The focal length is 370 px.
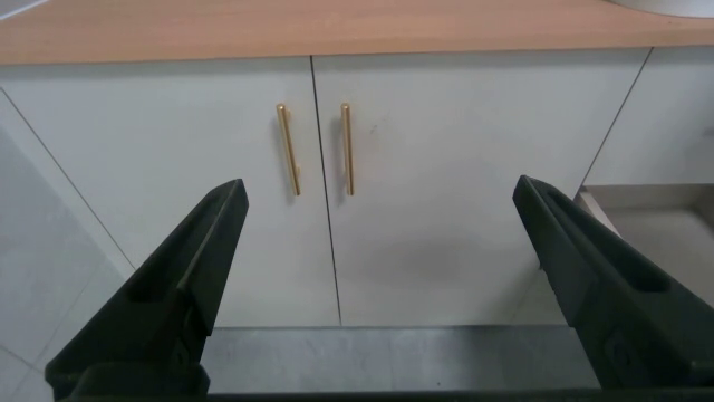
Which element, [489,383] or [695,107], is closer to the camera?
[695,107]

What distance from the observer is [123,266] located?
67.3 centimetres

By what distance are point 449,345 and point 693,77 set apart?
71.2 cm

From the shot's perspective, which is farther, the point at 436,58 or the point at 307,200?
the point at 307,200

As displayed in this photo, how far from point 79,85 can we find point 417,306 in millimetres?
692

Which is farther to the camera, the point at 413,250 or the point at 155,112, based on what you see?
the point at 413,250

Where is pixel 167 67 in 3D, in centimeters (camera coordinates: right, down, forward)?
(-21.1, -15.2, 41.0)

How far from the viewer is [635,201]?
722 mm

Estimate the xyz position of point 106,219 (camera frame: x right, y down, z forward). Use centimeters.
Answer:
(-40.2, 2.8, 58.6)

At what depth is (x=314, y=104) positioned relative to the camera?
1.457ft

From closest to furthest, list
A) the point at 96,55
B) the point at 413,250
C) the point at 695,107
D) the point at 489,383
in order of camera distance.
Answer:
1. the point at 96,55
2. the point at 695,107
3. the point at 413,250
4. the point at 489,383

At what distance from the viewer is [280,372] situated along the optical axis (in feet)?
2.835

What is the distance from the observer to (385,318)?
822mm

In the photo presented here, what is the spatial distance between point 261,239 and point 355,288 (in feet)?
0.736

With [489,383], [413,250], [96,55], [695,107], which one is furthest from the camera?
[489,383]

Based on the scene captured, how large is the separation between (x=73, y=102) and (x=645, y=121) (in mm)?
728

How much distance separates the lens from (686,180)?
54.6 centimetres

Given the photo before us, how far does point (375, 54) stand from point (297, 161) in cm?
18.3

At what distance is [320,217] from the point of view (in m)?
0.589

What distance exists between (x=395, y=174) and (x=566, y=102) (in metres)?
0.235

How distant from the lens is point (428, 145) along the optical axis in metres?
0.492

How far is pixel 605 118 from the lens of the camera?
468mm

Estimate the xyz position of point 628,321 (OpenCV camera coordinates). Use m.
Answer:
(0.056, 0.024, 0.073)
